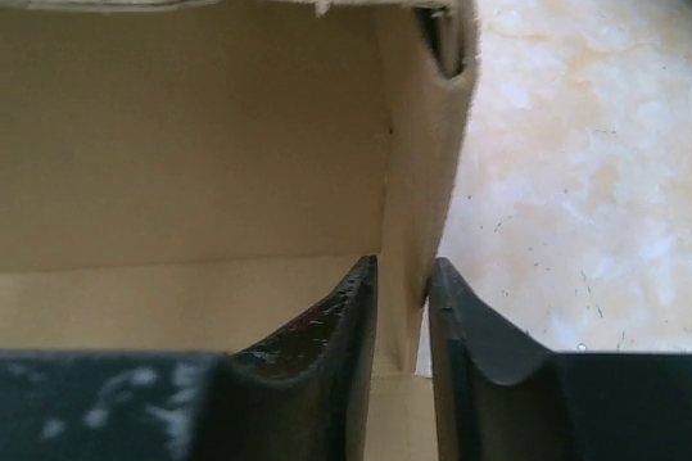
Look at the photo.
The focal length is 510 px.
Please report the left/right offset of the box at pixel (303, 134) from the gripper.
Approximately 3.2 centimetres left.

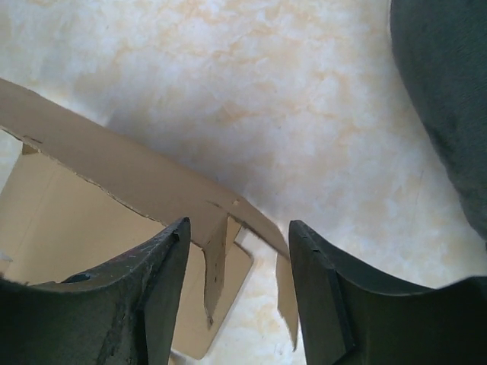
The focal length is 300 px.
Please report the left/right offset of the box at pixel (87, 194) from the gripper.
Approximately 22.2 centimetres left.

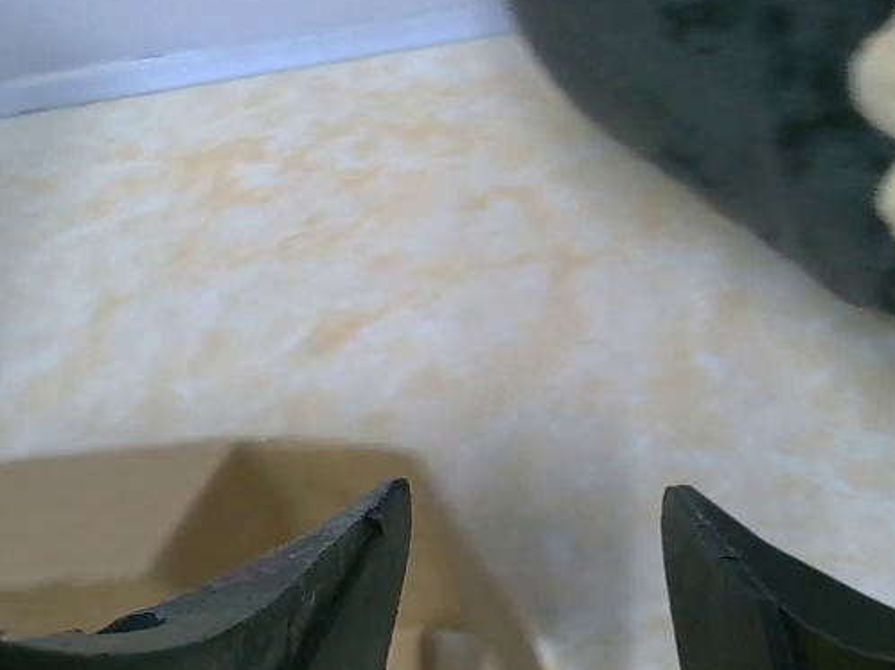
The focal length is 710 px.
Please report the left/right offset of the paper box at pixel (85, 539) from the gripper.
Approximately 13.5 centimetres left.

